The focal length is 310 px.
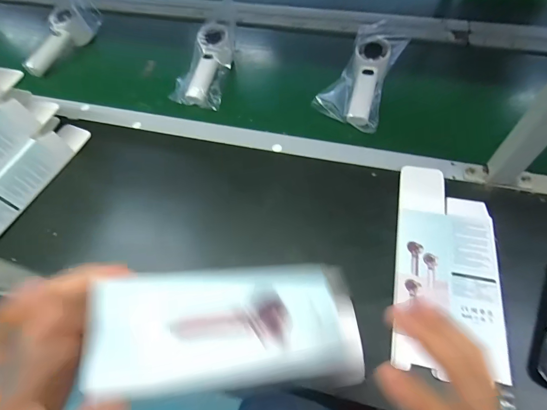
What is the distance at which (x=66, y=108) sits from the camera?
566mm

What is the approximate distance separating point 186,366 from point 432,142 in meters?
1.07

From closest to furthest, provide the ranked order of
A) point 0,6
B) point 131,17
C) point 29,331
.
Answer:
point 29,331
point 131,17
point 0,6

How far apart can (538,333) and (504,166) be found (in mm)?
209

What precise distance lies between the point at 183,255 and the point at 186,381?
69.5cm

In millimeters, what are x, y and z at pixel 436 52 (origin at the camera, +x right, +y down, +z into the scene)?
(554, -518, 1068)

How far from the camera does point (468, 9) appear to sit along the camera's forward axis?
898 millimetres

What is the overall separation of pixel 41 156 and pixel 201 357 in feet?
1.50

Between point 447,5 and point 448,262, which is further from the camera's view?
point 447,5

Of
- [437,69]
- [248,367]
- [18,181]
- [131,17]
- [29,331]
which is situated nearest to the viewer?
[29,331]

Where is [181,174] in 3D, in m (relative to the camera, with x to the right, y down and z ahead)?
(-0.239, -0.079, 0.816)

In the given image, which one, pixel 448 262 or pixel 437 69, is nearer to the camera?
pixel 448 262

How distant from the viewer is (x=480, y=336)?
1.141 feet

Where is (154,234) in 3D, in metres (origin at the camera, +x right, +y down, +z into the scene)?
(-0.310, 0.078, 0.818)

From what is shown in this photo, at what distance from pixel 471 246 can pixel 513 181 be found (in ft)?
0.42

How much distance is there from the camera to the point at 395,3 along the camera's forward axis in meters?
0.91

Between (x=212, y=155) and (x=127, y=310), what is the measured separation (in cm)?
67.5

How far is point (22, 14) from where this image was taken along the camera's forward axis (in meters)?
0.90

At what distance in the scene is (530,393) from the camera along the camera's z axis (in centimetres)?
32.2

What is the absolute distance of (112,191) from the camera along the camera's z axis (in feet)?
2.49

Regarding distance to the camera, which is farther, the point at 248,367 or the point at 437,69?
the point at 437,69

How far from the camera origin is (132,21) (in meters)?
0.74

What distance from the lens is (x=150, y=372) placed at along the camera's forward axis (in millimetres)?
170
